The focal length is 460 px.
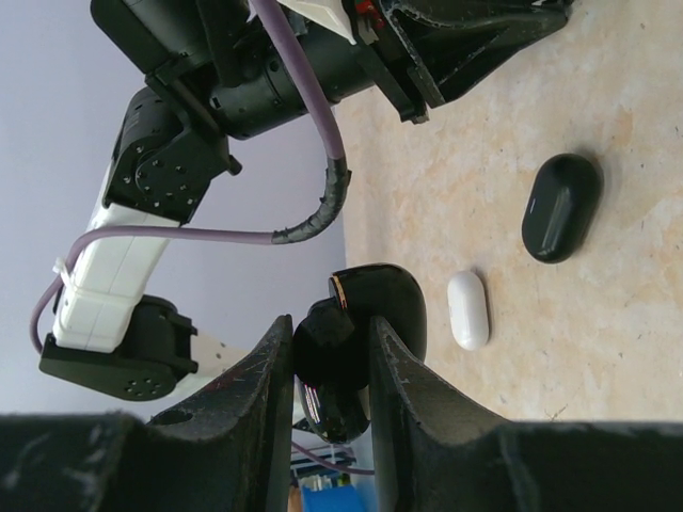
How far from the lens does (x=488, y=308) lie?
38.4cm

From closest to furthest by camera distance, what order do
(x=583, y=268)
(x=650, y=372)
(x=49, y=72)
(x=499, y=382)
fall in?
(x=650, y=372)
(x=583, y=268)
(x=499, y=382)
(x=49, y=72)

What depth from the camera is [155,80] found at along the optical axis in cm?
26.2

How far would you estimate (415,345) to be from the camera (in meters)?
0.156

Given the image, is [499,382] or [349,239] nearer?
[499,382]

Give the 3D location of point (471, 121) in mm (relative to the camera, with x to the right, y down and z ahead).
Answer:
(108, -112, 381)

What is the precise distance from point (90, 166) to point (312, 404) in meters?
0.857

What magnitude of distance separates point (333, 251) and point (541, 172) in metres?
0.698

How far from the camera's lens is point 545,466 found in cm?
3.2

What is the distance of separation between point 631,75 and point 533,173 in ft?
0.301

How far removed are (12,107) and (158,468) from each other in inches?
38.63

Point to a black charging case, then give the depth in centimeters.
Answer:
[381,304], 14.8 centimeters

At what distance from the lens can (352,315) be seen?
144mm

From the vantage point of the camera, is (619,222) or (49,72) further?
(49,72)

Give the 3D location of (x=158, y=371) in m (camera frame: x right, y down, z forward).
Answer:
(-0.178, 0.112, 0.449)

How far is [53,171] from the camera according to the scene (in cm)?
82.8

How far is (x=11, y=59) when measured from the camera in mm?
793

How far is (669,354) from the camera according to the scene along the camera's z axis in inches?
8.56
